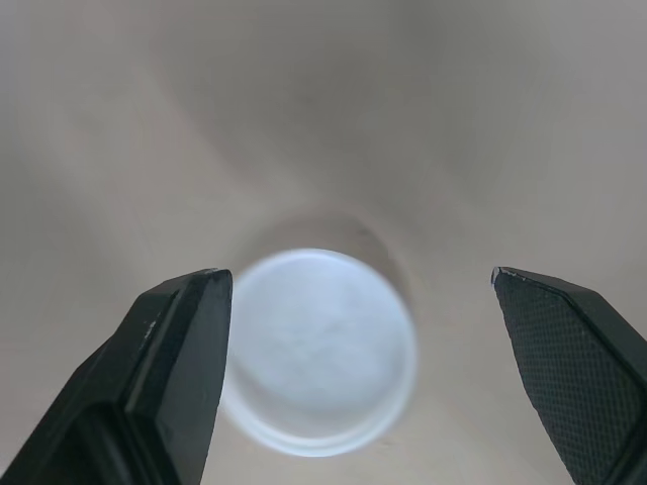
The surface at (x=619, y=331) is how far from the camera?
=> around 6.6 centimetres
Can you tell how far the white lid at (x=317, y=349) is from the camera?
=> around 13.1 centimetres
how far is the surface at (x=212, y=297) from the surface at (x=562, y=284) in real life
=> around 7.3 centimetres
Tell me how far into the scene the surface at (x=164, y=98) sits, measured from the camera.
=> around 14.5 centimetres
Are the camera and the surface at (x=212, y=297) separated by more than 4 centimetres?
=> yep
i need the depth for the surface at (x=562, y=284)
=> around 8.1 centimetres
